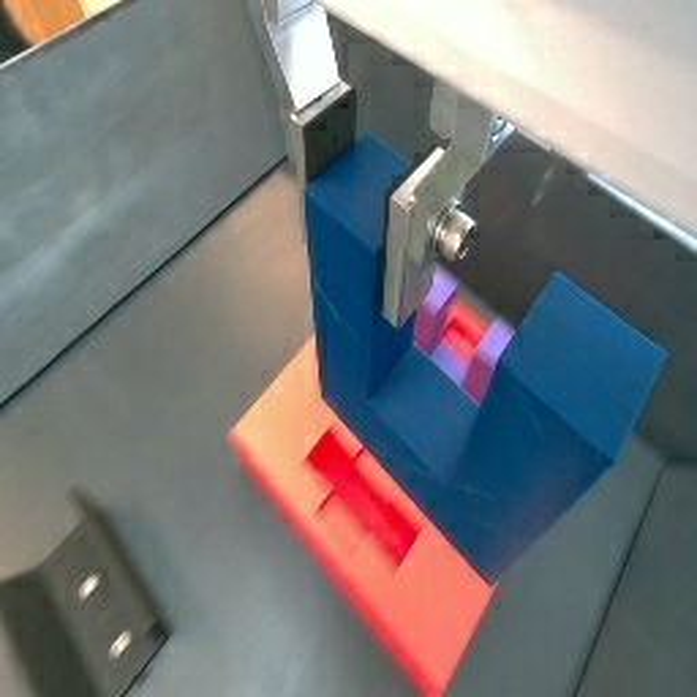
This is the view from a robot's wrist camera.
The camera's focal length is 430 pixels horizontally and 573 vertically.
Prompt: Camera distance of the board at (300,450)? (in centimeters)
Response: About 37.5 cm from the camera.

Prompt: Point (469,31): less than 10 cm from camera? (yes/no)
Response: Yes

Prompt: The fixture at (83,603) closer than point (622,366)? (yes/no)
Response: No

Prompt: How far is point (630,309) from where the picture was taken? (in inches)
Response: About 15.1 in.

